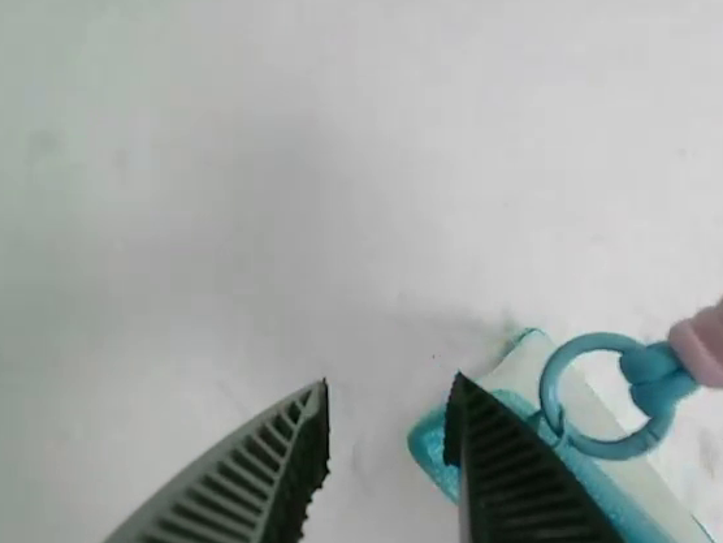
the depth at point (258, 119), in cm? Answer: 35.4 centimeters
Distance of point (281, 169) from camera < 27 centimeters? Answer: no
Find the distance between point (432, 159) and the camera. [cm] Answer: 33.9 centimeters
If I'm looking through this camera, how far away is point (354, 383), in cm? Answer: 31.4 centimeters
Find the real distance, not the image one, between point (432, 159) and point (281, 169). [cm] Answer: 8.8 centimeters
